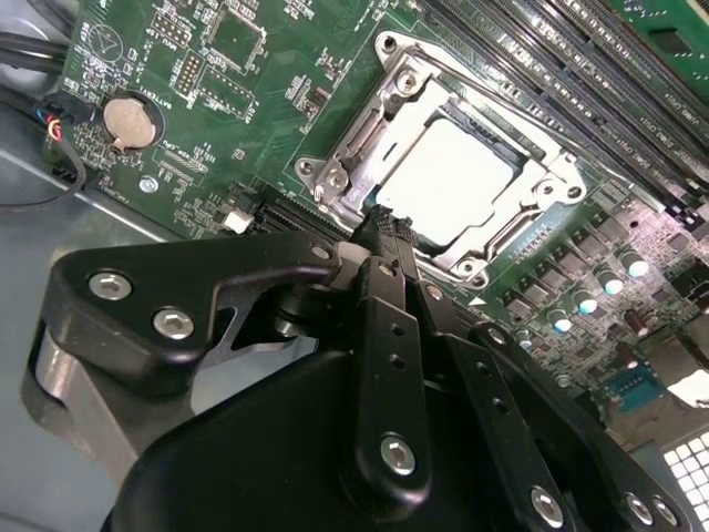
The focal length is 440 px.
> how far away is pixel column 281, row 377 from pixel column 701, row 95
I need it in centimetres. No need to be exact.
~17 centimetres
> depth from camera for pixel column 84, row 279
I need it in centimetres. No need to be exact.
Around 7 centimetres.
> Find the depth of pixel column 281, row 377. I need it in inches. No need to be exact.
Depth: 3 inches.
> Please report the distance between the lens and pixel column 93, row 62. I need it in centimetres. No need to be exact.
Roughly 16 centimetres.
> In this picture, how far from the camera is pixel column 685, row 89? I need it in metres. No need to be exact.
Pixel column 685, row 89 sits about 0.15 metres away.
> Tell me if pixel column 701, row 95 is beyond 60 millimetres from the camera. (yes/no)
Yes
